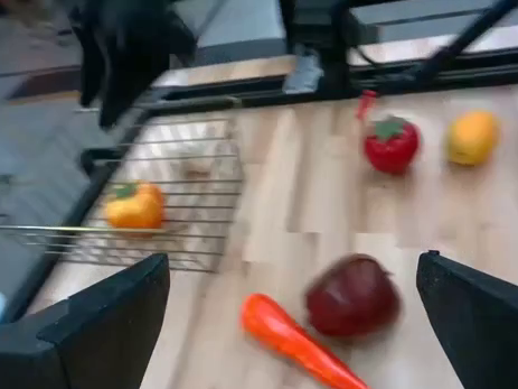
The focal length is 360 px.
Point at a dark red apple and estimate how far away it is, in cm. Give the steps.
Location: (352, 298)
Endpoints: (308, 311), (391, 283)
Size in the image = √((391 - 308)² + (311 - 283)²) = 88 px
True size ≈ 7.7 cm
Distance from the camera = focal length × true size / size in the image = 360 × 7.7 / 88 = 31.5 cm
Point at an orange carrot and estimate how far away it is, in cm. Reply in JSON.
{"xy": [267, 323], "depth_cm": 34.1}
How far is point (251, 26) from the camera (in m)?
2.994
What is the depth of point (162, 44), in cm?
27.7
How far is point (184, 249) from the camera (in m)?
0.473
